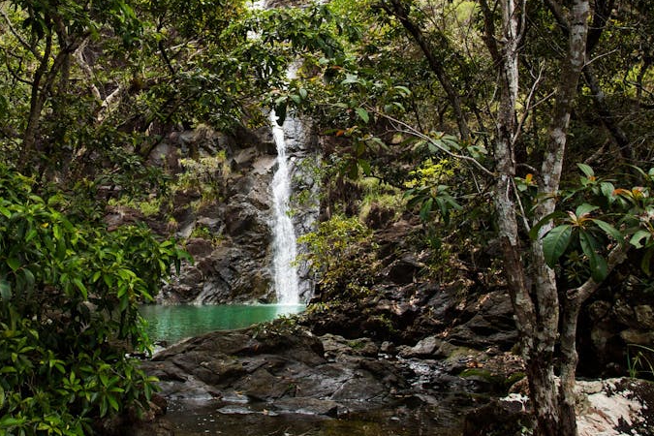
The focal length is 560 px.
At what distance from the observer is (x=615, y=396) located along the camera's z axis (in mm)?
4435

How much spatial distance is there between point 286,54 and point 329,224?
23.2ft

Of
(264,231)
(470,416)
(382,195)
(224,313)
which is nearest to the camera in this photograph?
(470,416)

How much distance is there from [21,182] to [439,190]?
9.47 ft

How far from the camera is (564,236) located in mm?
2400

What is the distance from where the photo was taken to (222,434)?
773 cm

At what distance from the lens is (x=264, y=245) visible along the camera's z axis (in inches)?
1191

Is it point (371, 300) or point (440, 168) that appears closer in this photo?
point (440, 168)

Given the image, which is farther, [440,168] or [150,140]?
[150,140]

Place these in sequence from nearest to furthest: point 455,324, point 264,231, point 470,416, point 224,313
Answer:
point 470,416, point 455,324, point 224,313, point 264,231

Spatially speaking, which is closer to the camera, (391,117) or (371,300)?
(391,117)

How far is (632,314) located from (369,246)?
8985 millimetres

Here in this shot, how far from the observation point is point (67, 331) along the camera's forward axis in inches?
164

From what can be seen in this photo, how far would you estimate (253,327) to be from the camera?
12.4m

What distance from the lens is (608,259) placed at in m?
3.08

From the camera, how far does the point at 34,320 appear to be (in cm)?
408

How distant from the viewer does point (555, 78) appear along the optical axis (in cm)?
873

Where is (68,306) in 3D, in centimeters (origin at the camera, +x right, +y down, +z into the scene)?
(-191, 65, 405)

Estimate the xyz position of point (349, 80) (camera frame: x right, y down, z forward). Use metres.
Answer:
(0.14, -0.92, 3.68)

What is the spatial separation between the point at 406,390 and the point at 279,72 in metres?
6.28

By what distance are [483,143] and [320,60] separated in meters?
2.64

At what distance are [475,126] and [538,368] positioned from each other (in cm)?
994

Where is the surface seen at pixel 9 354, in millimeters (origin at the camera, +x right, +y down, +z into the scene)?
(-1948, 830, 3350)
